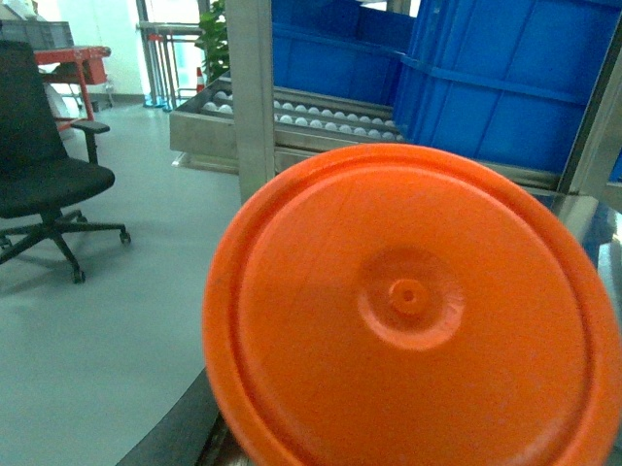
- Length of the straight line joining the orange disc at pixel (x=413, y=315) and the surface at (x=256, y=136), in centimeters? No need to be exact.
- 65 centimetres
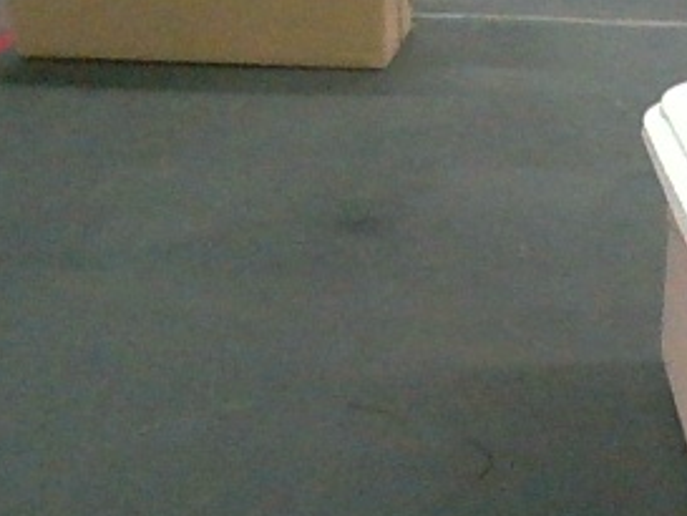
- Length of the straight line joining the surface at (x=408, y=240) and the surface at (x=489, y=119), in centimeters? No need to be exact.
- 34 centimetres
